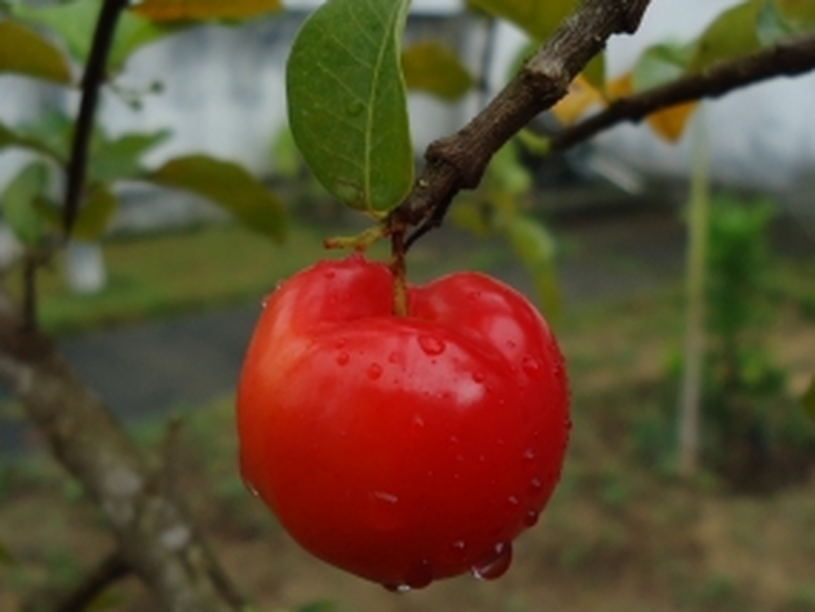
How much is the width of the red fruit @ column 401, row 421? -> ~1.0 inches.
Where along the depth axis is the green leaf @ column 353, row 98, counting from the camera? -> ~5.0 inches.
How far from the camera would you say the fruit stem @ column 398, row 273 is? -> ~5.4 inches.
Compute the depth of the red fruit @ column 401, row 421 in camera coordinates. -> ~5.3 inches.
